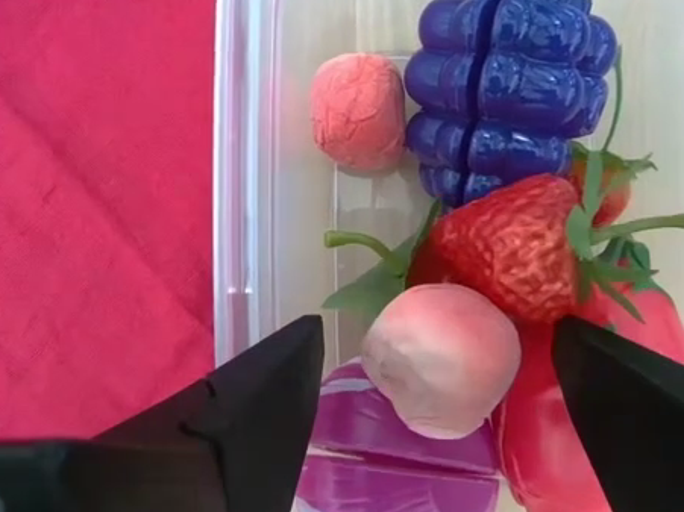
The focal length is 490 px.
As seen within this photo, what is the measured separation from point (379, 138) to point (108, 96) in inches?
3.09

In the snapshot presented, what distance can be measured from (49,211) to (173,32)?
6.1cm

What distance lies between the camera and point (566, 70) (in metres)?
0.10

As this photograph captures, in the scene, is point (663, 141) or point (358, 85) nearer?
point (358, 85)

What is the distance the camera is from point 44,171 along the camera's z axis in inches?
5.69

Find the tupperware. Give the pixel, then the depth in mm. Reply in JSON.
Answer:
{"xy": [244, 206], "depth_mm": 145}

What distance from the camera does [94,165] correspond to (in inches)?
5.68

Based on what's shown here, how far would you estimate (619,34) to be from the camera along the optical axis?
0.470 feet

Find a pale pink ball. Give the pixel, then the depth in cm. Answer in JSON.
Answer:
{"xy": [442, 362], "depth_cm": 8.7}

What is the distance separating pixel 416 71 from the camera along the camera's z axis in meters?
0.12

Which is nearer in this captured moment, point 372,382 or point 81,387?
point 372,382

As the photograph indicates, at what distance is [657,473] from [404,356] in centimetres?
4.3

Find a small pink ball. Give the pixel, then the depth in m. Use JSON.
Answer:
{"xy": [360, 114], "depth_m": 0.121}

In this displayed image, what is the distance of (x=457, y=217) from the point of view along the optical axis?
0.10m

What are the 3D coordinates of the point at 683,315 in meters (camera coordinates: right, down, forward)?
(0.109, 0.019, 0.145)

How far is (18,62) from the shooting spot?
0.472 feet

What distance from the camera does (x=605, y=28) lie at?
98mm

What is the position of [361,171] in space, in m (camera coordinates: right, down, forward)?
(0.006, -0.025, 0.144)

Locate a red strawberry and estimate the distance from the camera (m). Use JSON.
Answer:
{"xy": [516, 250], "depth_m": 0.095}

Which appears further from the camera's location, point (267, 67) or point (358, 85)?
point (267, 67)
